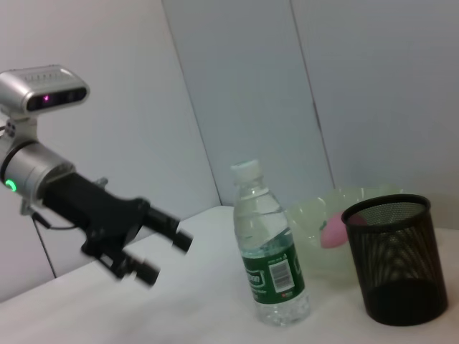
Measured side to side, is the bottle at (263, 233) larger than 10 cm? Yes or no?
No
How much is the width of the cap at (246, 171)?
2.8 cm
Give the true size of the bottle at (263, 233) along its longest axis.
17.9 cm
